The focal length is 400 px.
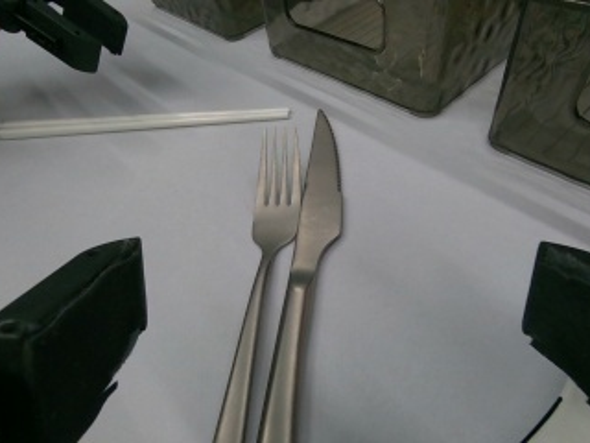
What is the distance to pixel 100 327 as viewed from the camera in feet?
0.21

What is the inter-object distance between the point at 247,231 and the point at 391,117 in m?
0.11

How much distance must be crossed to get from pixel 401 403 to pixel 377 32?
267mm

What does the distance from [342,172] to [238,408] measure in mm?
126

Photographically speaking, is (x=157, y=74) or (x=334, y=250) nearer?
(x=334, y=250)

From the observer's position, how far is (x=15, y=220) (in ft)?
0.76

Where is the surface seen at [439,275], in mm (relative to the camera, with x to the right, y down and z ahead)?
(60, 23, 166)

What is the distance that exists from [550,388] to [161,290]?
157 millimetres

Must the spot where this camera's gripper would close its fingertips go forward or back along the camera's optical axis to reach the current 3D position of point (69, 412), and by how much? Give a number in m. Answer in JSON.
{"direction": "back", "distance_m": 0.054}

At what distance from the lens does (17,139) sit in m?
0.29

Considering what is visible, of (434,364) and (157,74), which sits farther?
(157,74)

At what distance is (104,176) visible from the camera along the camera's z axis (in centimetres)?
24.4

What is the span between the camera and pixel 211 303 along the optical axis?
17.5cm

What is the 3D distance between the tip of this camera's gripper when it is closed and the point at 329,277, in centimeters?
6.5

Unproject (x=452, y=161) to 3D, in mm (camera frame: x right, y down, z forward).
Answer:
(81, -31, 206)

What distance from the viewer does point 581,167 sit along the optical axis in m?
0.18

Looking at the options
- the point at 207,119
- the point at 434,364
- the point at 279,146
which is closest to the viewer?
the point at 434,364

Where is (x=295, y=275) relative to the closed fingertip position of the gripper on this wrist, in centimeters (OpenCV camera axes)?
(-0.8, 1.7, 6.3)

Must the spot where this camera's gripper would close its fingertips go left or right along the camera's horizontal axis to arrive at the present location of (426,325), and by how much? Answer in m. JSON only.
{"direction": "right", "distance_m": 0.042}

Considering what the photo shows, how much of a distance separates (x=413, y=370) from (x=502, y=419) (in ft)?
0.10

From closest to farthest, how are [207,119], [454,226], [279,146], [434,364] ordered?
[434,364] → [454,226] → [279,146] → [207,119]

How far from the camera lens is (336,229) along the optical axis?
189 millimetres

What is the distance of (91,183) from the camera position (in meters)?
0.24

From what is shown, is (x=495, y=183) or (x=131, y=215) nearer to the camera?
(x=495, y=183)

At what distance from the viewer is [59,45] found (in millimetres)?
227

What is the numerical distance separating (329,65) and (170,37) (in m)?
0.17

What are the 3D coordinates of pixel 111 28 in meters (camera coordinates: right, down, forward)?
(-0.114, -0.120, 0.246)
